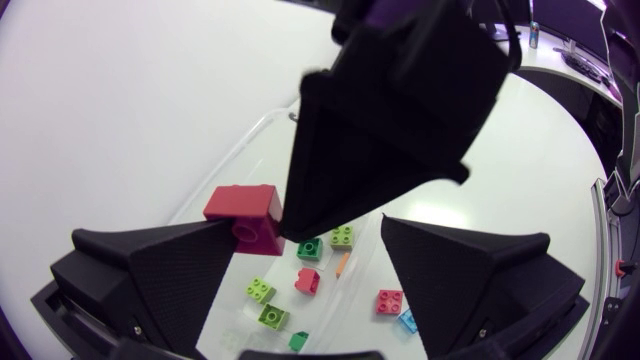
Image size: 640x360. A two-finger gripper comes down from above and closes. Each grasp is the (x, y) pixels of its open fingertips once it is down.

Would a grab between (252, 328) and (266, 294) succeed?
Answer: No

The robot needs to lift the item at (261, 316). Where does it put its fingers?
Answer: [[273, 333], [286, 306]]

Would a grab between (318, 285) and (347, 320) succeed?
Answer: No

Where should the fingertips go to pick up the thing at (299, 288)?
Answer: [[294, 280], [325, 287]]

